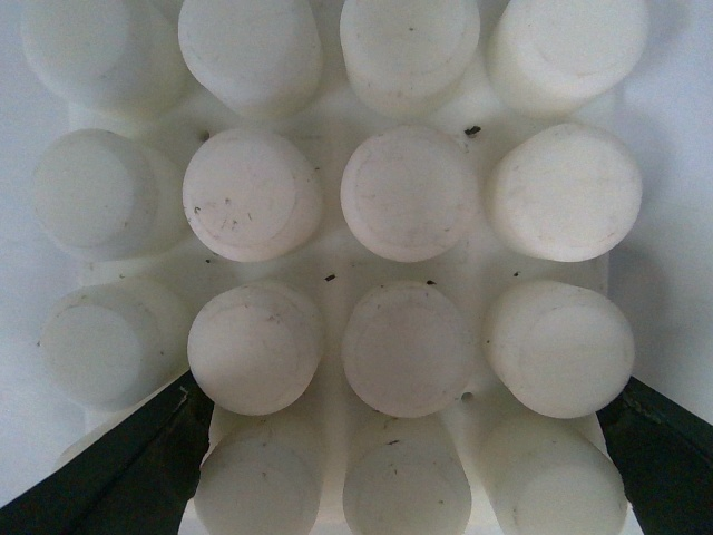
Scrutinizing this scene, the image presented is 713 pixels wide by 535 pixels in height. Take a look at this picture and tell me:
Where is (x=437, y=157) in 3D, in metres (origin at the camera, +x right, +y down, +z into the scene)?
(0.014, -0.021, 0.079)

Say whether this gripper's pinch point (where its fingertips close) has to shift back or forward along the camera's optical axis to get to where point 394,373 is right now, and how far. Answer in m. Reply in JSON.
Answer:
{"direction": "back", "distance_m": 0.017}

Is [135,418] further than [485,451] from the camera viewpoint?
No

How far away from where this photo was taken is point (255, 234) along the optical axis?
81 mm

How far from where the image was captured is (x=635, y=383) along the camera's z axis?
8.8 cm

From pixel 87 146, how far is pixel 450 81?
69 mm

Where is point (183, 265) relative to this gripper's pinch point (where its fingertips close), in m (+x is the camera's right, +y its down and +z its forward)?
(-0.048, -0.024, 0.001)

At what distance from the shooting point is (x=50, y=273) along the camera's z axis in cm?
11.4

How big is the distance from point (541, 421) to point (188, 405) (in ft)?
0.237

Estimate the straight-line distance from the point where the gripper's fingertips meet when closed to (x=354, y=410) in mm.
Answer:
13

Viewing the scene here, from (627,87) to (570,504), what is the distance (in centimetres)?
8.8

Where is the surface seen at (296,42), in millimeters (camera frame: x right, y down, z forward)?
(-11, -41, 79)

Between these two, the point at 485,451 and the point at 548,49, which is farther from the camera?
the point at 485,451

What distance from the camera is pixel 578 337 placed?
0.080 m

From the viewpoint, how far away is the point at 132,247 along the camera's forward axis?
0.088m

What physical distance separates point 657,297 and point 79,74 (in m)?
0.126

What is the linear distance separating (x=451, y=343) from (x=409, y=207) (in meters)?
0.026

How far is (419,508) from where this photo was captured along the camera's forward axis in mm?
84

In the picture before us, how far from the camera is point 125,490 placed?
0.219ft

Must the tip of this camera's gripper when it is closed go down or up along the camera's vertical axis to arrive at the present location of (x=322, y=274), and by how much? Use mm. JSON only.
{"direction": "up", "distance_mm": 22}

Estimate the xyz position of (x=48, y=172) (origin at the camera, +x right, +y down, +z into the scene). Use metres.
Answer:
(-0.058, -0.019, 0.083)

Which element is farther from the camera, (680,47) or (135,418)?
(680,47)

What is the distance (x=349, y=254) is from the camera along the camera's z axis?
0.099 m

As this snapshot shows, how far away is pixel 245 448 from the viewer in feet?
0.284

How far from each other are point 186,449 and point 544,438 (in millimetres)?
70
